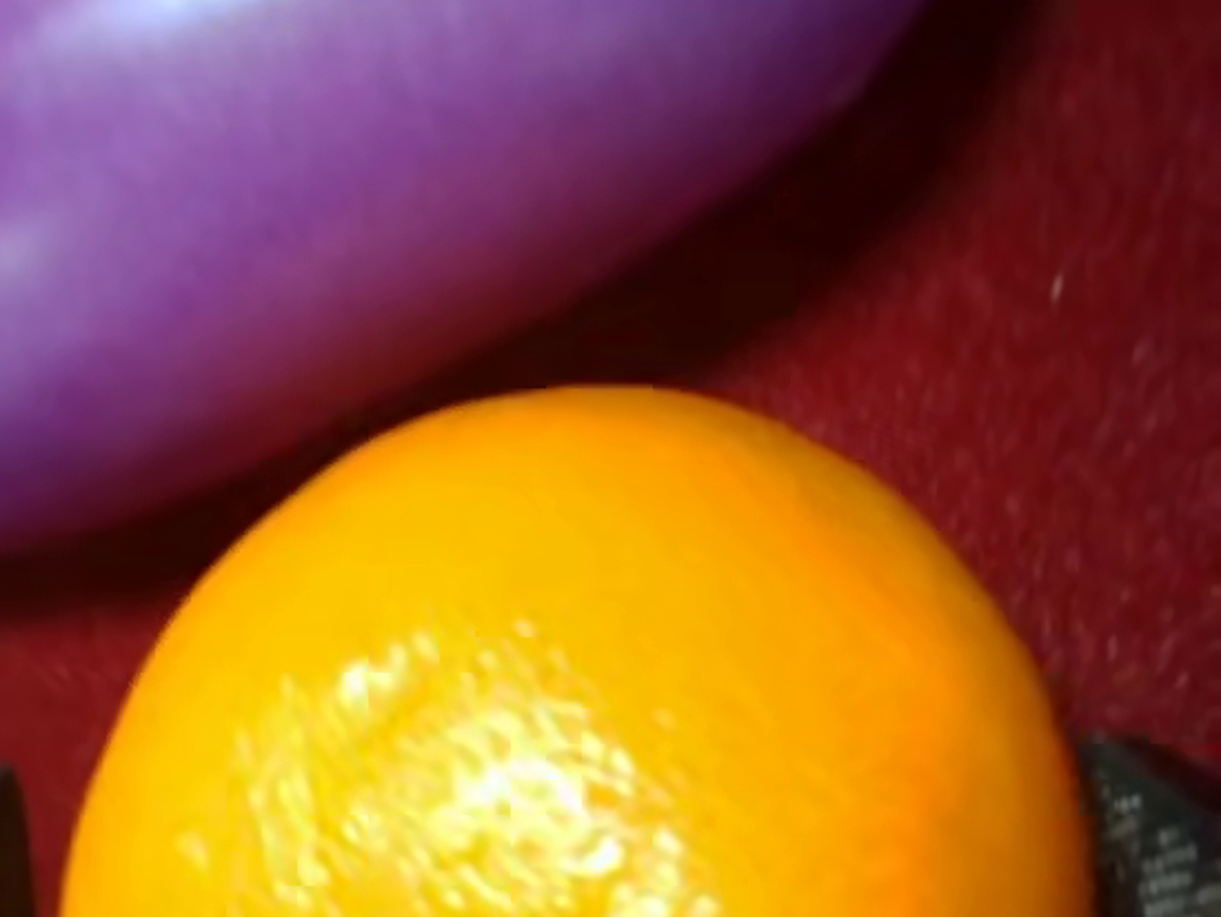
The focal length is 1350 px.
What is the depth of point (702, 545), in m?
0.081
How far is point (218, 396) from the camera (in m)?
0.110
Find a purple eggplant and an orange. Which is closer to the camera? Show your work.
Purple eggplant: at (143, 216), depth ~ 10.0 cm
Orange: at (596, 711), depth ~ 7.5 cm
Comparison: 7.5 < 10.0
Answer: orange
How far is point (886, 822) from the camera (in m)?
0.074
